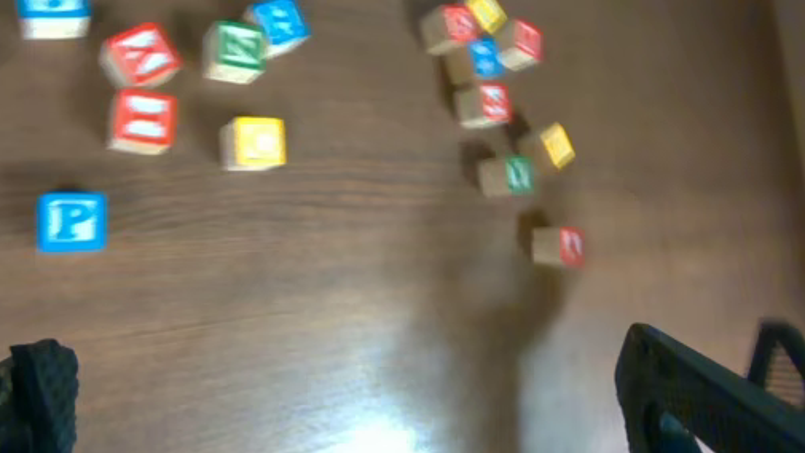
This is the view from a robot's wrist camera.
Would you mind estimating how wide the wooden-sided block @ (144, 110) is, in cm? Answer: approximately 3.6 centimetres
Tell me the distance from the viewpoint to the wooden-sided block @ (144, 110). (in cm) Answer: approximately 29.7 centimetres
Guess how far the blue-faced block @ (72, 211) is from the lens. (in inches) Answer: approximately 10.8 inches
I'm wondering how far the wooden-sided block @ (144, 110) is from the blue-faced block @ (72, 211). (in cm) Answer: approximately 6.8 centimetres
